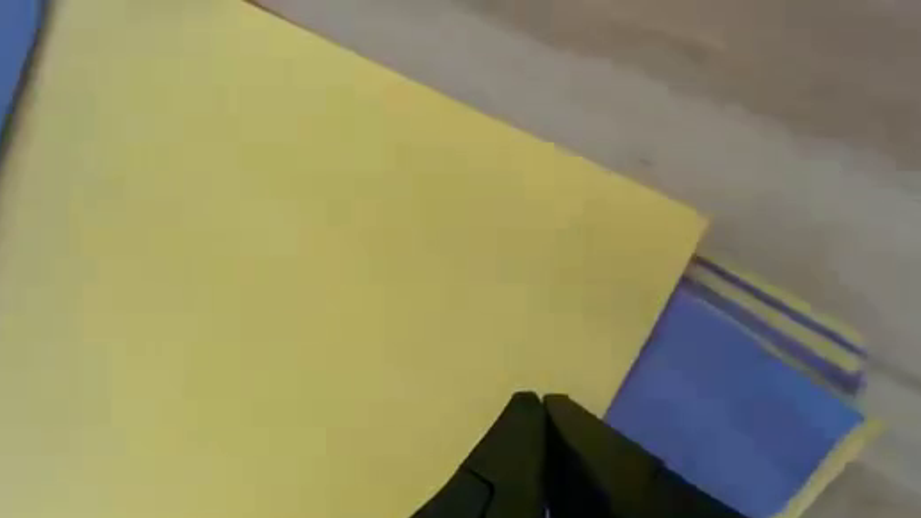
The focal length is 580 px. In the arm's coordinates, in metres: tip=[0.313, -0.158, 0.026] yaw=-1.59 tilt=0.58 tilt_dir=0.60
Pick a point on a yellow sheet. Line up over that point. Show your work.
Yellow sheet: pixel (289, 259)
Spot straight below the gripper: (591, 413)
Offset right in the image ≈ -0.086 m
Offset up in the image ≈ 0.043 m
Image right, in the arm's axes = (cos(yaw), sin(yaw)) = (cos(-1.59), sin(-1.59)) = (-0.019, -1.000)
Image up, in the arm's axes = (-sin(yaw), cos(yaw)) = (1.000, -0.019)
Move = offset right × image right + offset up × image up = -0.086 × (-0.019, -1.000) + 0.043 × (1.000, -0.019) = (0.045, 0.085) m
New position = tip + move = (0.313, -0.158) + (0.045, 0.085) = (0.358, -0.073) m
Distance to move = √(0.045² + 0.085²) = 0.096 m
Already lined up (within 0.02 m)? 0.096 ≥ 0.02, so no
